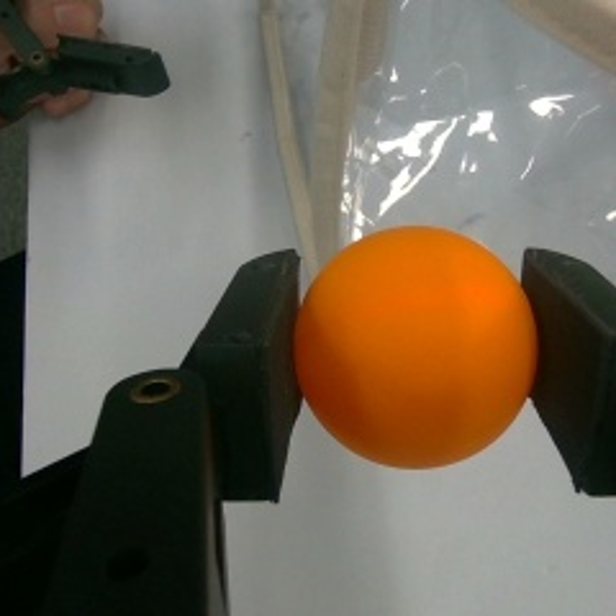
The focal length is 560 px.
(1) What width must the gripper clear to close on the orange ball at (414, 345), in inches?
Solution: 1.6 in
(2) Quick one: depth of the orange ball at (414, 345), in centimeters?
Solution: 8.8 cm
